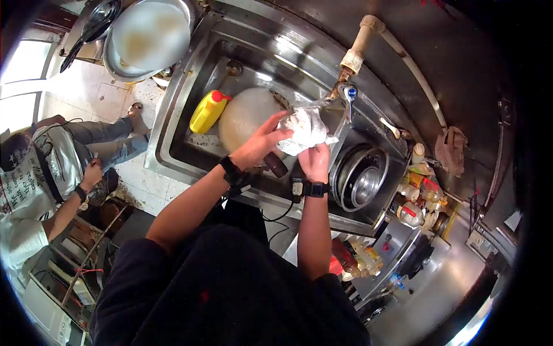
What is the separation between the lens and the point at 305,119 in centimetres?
34.3

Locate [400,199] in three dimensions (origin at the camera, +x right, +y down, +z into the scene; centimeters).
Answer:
(70.9, 14.0, 65.3)

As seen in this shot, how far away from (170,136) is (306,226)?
18.49 inches

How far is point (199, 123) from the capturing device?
46.3 centimetres

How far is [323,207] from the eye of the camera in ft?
1.323

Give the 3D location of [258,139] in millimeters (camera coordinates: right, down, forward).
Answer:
(3, -63, 348)

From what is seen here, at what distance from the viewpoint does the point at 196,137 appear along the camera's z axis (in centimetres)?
68.7

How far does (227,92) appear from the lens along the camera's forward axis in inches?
25.72

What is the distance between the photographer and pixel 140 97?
3.257 ft

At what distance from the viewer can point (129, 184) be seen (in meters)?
1.189

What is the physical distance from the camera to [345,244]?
739mm

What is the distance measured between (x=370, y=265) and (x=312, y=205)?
1.861ft

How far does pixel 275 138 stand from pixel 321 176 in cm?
15.3

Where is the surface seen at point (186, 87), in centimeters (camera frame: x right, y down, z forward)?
(-21.0, -24.8, 45.0)

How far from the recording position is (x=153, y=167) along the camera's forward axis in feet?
1.659

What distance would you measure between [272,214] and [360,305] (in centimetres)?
187.5

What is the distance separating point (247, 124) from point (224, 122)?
7.6 cm
